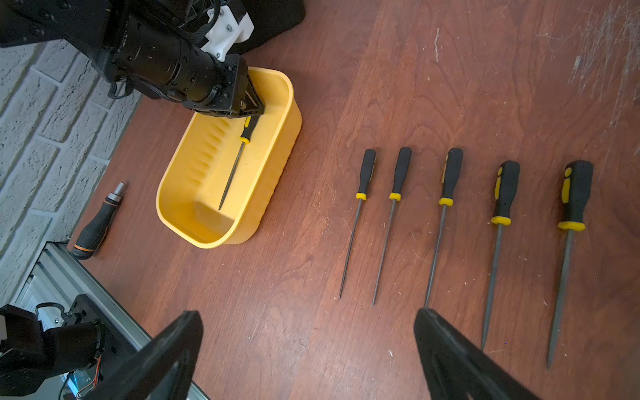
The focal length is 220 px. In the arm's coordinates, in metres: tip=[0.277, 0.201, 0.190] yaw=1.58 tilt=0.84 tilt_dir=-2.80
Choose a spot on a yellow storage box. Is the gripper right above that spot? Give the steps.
Yellow storage box: at (198, 170)
Where the gripper would land: (365, 294)
Gap right in the picture ≈ -0.263 m
Gap up in the picture ≈ 0.175 m
Picture right, in the arm's axes = (cos(yaw), sin(yaw)) = (cos(1.58), sin(1.58)) = (-0.009, 1.000)
Picture up, in the arm's axes = (-sin(yaw), cos(yaw)) = (-1.000, -0.009)
Move = gap right × picture right + gap up × picture up = -0.263 × (-0.009, 1.000) + 0.175 × (-1.000, -0.009) = (-0.173, -0.265) m
Goal = tip + move = (0.277, 0.201) + (-0.173, -0.265) = (0.104, -0.064) m
Distance to move = √((-0.173)² + (-0.265)²) = 0.316 m
Lined up (within 0.02 m)? 0.316 ≥ 0.02, so no
